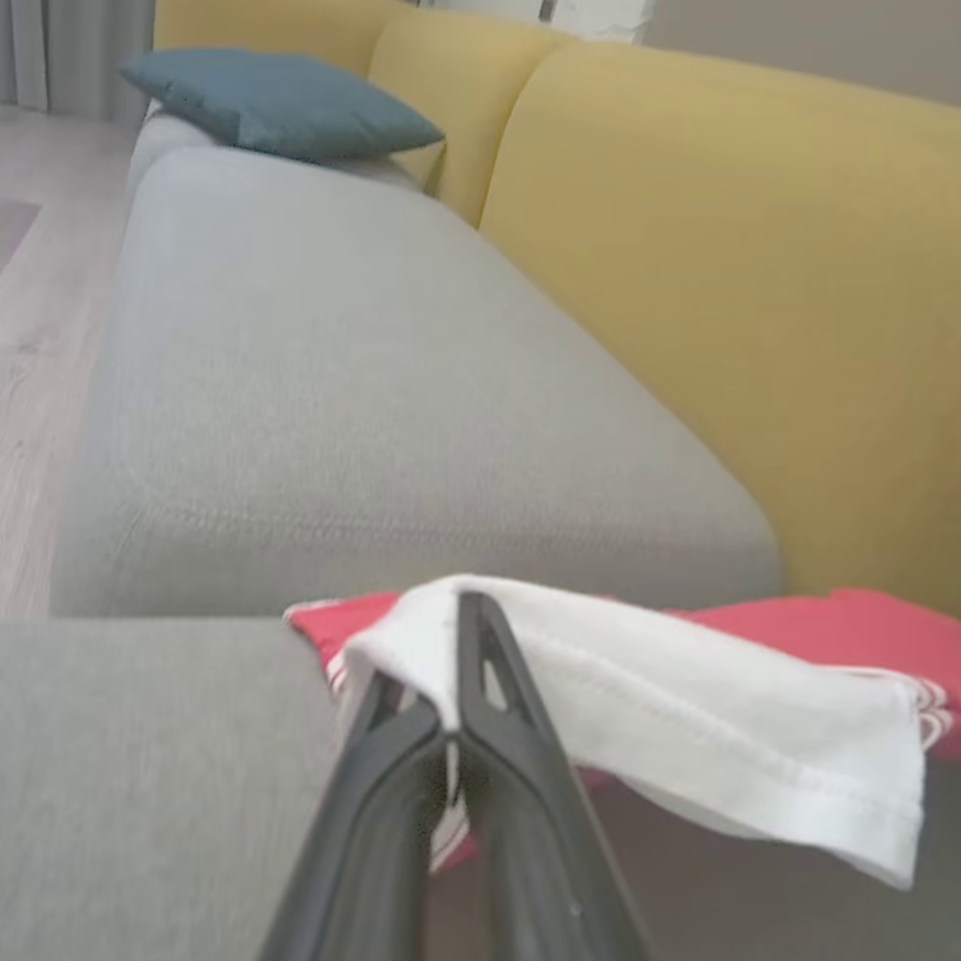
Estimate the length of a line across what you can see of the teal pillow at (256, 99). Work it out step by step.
Real span: about 63.9 cm
Opposite edges: (121, 71), (442, 138)
Span in the image = sqrt((442 - 121)^2 + (138 - 71)^2) = 328 px
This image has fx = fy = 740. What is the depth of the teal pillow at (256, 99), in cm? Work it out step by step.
Distance from the camera = focal length * real span / span in the image = 740 * 63.9 / 328 = 144.2 cm
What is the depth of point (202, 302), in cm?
64.6
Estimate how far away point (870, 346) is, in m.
0.609
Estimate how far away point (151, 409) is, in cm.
50.7
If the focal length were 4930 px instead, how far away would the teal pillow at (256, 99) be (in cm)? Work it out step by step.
Distance from the camera = focal length * real span / span in the image = 4930 * 63.9 / 328 = 960.4 cm
